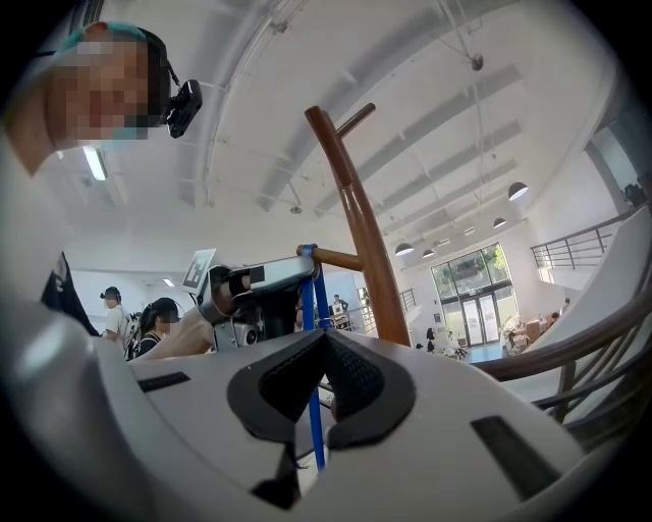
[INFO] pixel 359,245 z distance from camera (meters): 0.16
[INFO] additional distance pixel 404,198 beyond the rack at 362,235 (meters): 3.54
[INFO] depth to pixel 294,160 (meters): 2.38
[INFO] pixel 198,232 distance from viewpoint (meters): 2.46
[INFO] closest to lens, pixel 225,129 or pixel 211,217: pixel 225,129
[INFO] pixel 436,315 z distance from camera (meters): 5.22
